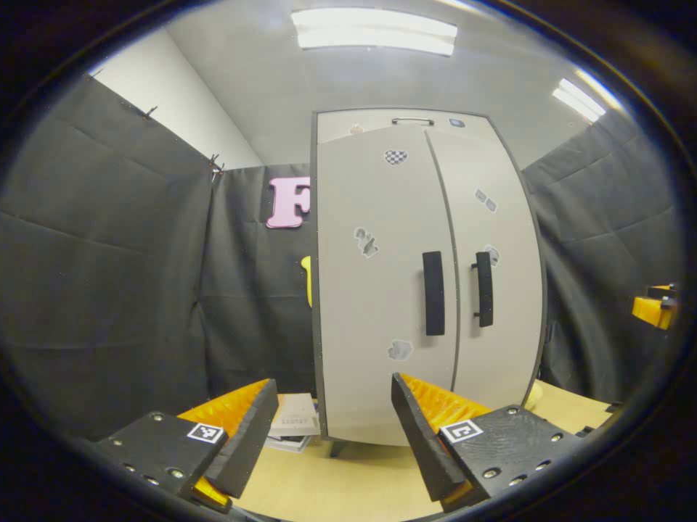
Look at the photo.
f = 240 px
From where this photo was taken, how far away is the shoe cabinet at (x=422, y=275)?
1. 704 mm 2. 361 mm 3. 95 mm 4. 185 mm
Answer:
2
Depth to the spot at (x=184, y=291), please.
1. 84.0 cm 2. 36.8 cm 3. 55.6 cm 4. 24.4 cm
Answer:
1
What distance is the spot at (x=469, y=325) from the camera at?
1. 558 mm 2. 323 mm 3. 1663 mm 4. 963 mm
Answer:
2
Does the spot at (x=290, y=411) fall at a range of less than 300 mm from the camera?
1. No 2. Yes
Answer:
1
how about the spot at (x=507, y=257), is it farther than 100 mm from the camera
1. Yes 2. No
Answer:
1
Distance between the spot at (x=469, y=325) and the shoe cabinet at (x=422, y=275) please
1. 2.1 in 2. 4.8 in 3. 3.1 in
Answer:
2
